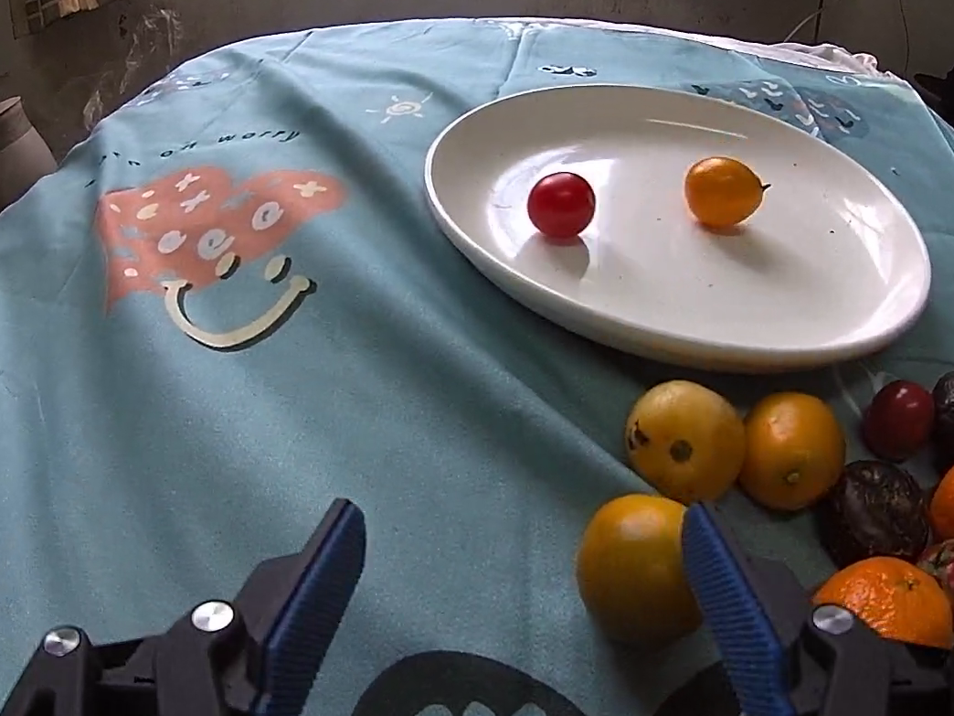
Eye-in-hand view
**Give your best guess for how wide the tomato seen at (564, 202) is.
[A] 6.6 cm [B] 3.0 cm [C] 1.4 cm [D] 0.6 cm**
[B]

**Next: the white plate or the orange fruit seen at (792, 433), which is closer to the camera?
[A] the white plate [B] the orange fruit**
[B]

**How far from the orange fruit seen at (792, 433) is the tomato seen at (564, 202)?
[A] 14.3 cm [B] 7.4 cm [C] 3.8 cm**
[A]

